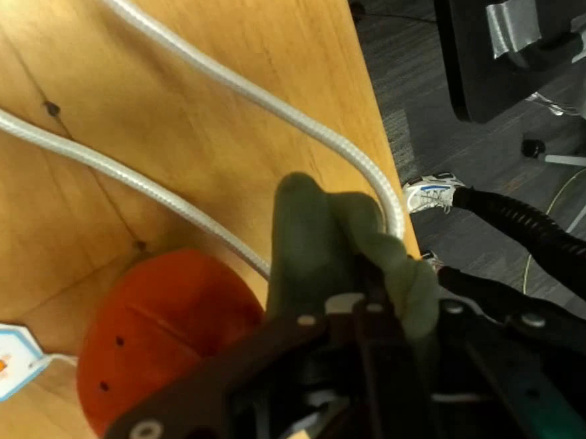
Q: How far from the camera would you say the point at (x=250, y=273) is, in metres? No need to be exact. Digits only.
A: 0.26
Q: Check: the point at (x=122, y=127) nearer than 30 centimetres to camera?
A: Yes.
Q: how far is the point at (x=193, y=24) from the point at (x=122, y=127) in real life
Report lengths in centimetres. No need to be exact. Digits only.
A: 5
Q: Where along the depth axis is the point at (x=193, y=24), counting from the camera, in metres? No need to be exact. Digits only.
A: 0.21
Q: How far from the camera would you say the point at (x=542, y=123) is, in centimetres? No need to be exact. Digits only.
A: 186
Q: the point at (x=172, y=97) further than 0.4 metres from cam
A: No.
